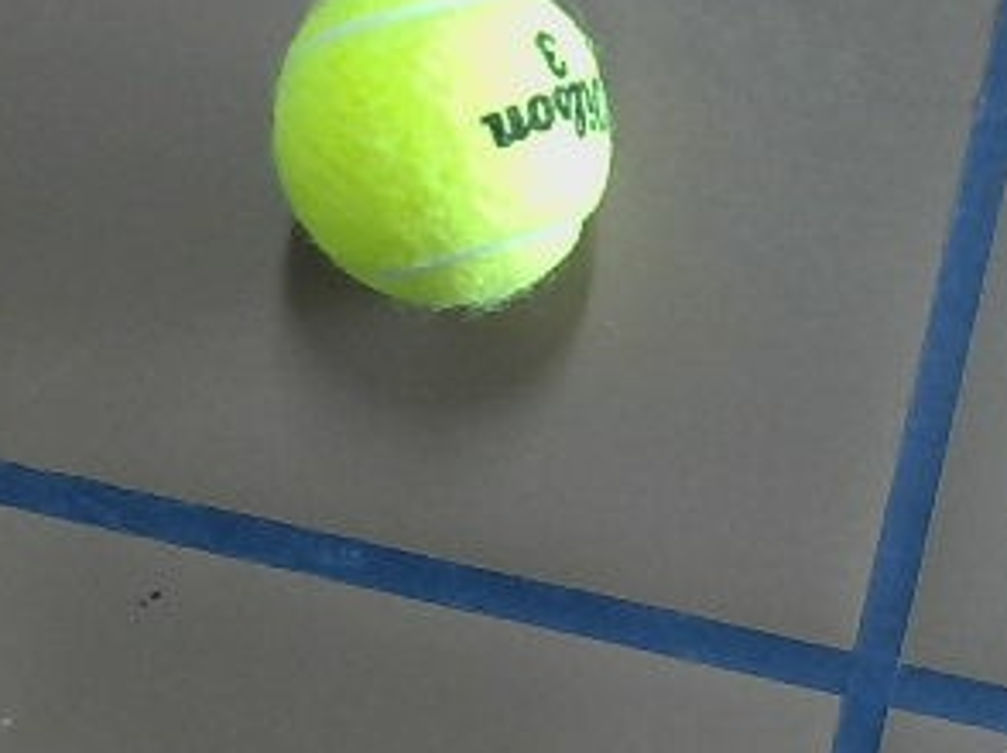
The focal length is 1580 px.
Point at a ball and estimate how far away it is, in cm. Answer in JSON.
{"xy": [440, 131], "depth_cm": 29.3}
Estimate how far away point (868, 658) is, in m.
0.349
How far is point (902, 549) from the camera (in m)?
0.351
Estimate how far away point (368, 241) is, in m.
0.306
